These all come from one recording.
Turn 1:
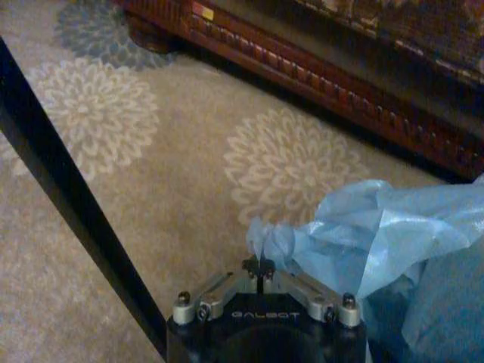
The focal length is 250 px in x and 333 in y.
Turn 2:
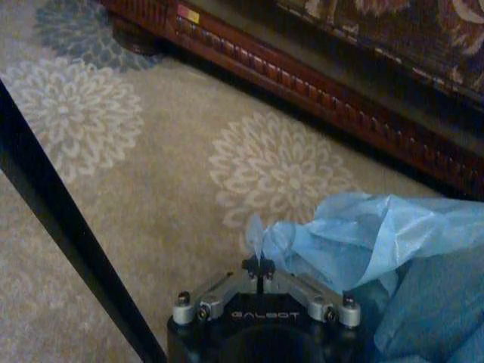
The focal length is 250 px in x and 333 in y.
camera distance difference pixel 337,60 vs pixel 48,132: 0.132m.
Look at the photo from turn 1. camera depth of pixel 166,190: 0.512m.
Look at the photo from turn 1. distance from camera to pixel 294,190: 0.610m.
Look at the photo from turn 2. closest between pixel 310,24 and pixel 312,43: Pixel 310,24.
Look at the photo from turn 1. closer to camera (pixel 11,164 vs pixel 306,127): Pixel 11,164.
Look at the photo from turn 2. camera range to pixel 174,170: 0.554m.
